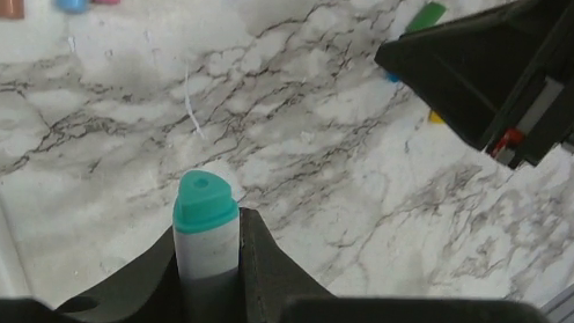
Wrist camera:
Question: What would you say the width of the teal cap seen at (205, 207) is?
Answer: 1.2 cm.

